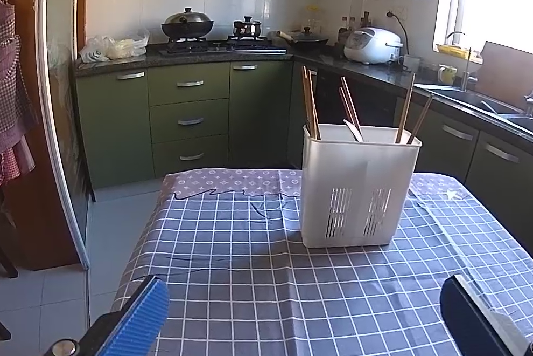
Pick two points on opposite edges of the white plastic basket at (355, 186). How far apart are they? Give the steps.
Real size ≈ 14.1 cm
Edges: (302, 184), (408, 190)
Size in pixels = √((408 - 302)² + (190 - 184)²) = 106 px
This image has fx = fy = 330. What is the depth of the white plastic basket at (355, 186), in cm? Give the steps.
Distance = focal length · real size / size in pixels = 330 · 14.1 / 106 = 43.9 cm
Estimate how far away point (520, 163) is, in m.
0.85
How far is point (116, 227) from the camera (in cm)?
155.0
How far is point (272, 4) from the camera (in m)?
2.19
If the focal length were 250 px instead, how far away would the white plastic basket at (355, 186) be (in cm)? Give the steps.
Distance = focal length · real size / size in pixels = 250 · 14.1 / 106 = 33.3 cm
